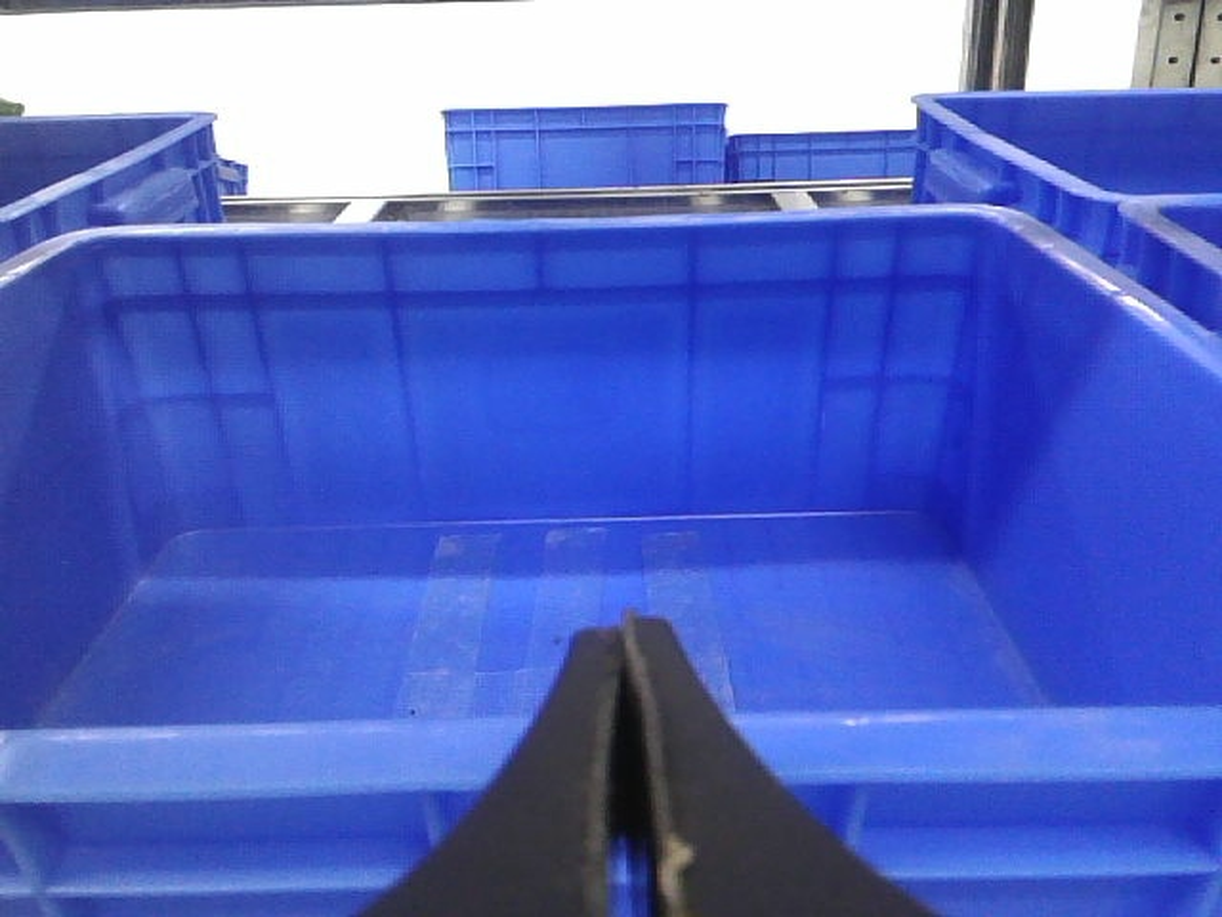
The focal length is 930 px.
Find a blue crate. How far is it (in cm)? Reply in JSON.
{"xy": [617, 144], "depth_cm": 123.4}
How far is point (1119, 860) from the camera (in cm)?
15.5
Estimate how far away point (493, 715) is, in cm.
36.5
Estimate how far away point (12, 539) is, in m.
0.353
